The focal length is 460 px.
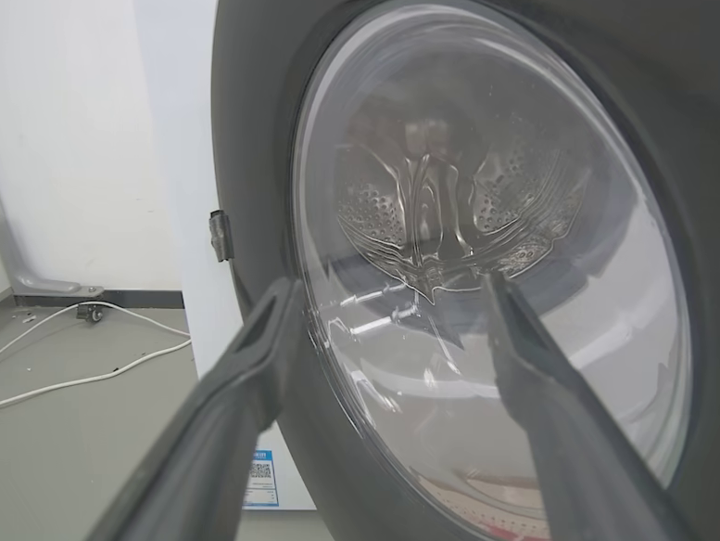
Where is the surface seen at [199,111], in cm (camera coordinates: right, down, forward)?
(-14.4, -14.4, 42.3)

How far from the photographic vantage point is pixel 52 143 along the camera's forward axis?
104.6 centimetres

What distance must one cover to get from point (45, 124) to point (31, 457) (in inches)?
26.88

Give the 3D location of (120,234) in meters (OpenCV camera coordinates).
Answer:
(-0.568, -0.087, 1.136)

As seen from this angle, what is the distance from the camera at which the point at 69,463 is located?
2.574 feet

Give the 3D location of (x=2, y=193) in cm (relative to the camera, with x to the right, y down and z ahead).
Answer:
(-82.8, -17.9, 110.7)

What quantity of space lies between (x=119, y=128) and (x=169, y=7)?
28.81 inches

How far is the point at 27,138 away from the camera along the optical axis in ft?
3.431

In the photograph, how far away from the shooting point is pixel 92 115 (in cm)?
101.3

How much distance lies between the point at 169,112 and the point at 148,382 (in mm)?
699

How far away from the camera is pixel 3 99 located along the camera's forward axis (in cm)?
101.0

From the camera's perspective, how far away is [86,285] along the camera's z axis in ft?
3.919

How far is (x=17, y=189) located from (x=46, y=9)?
411mm

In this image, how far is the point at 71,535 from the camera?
655mm

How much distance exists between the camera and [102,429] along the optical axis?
0.852 meters

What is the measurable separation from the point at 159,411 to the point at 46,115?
68.3 cm

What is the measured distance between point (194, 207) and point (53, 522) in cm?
56.0

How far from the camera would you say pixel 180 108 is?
0.424 m
